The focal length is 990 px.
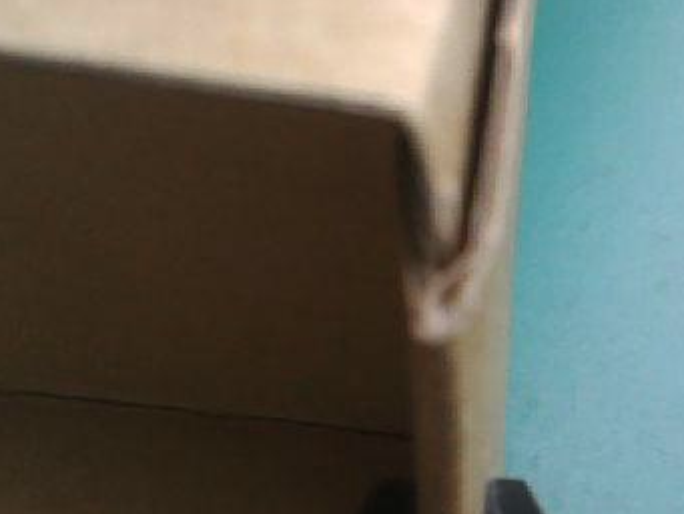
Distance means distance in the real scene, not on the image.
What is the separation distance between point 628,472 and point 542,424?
2.5cm

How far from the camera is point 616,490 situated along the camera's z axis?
24.4cm

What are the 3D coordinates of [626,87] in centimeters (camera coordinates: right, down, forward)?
(9.4, -5.6, 32.3)

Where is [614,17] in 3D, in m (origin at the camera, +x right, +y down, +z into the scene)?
(0.095, -0.083, 0.341)

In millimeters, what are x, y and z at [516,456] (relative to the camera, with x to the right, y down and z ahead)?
(45, 51, 251)

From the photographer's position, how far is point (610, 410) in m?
0.257

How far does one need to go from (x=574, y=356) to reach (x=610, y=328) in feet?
0.046

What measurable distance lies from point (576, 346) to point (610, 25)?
0.426ft

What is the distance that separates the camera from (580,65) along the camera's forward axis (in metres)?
0.331

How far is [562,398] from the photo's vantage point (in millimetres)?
260

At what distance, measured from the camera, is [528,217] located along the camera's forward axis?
0.970ft

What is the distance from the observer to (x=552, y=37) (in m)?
0.338

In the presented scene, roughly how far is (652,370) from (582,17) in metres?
0.140

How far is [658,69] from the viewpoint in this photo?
326mm

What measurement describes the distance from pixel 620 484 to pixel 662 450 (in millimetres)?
15

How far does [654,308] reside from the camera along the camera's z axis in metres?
0.274

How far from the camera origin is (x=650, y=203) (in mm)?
295
